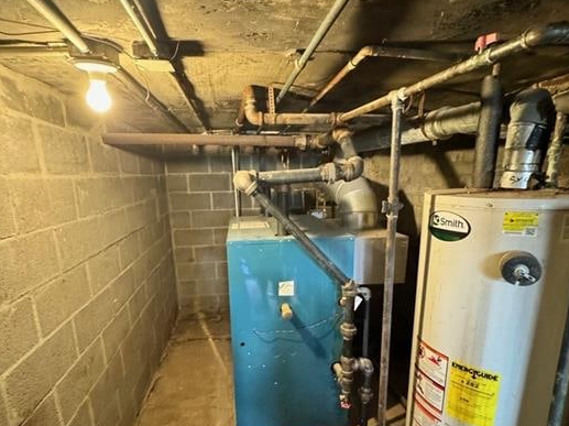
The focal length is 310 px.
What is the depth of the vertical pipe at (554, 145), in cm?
114.5
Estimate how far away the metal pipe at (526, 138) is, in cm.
100.0
